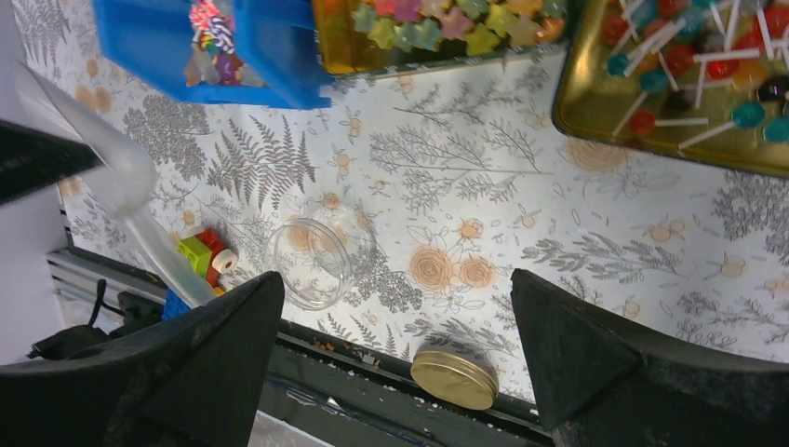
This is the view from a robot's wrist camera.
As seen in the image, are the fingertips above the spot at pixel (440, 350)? Yes.
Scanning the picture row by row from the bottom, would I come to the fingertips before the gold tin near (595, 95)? Yes.
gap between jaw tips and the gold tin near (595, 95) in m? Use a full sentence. The Euclidean distance from the gripper fingertips to the gold tin near (595, 95) is 0.204 m.
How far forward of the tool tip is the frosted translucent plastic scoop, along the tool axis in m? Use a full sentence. Projected onto the approach axis, the distance from the fingertips to the frosted translucent plastic scoop comes to 0.147 m.
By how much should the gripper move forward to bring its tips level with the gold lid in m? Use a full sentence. Depth-wise, along the approach, the gold lid lies in front of the fingers by 0.052 m.
